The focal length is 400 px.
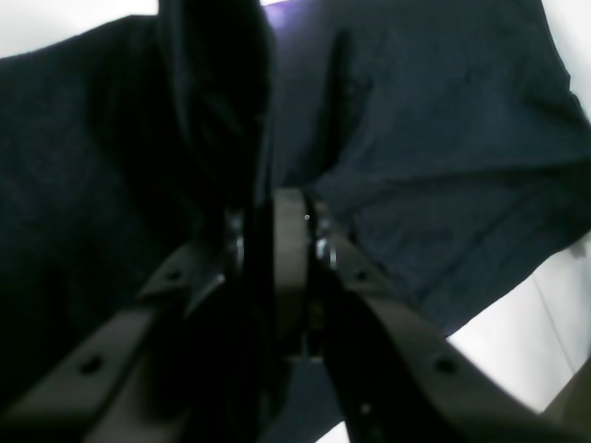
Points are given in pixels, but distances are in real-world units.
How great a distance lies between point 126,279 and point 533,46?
0.28m

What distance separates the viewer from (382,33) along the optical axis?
207mm

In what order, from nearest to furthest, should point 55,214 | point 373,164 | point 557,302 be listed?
point 55,214, point 373,164, point 557,302

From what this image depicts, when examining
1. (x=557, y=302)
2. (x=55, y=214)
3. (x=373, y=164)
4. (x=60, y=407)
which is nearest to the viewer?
(x=60, y=407)

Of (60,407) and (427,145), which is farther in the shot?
(427,145)

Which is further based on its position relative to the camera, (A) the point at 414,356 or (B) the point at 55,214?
(B) the point at 55,214

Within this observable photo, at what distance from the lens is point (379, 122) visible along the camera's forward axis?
194 millimetres

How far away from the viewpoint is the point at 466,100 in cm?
23.1

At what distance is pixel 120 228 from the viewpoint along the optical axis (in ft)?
0.44

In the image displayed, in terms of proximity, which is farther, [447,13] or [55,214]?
[447,13]

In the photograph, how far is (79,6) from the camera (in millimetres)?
137

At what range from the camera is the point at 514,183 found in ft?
0.79

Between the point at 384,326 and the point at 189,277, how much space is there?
0.133ft

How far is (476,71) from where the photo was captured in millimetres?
239

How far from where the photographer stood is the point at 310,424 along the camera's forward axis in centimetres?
16.3

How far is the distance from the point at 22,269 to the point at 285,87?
0.412ft

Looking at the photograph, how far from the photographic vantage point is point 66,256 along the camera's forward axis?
127mm

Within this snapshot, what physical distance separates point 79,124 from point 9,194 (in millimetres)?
32

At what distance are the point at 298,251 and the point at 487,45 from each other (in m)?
0.22

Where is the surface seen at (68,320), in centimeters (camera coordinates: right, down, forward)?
(-7.4, 3.2, 12.4)

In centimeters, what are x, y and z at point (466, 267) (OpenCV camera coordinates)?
(9.0, 2.5, 21.6)

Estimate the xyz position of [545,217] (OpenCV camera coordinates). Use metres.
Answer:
(0.156, -0.003, 0.257)

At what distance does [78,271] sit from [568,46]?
380 mm
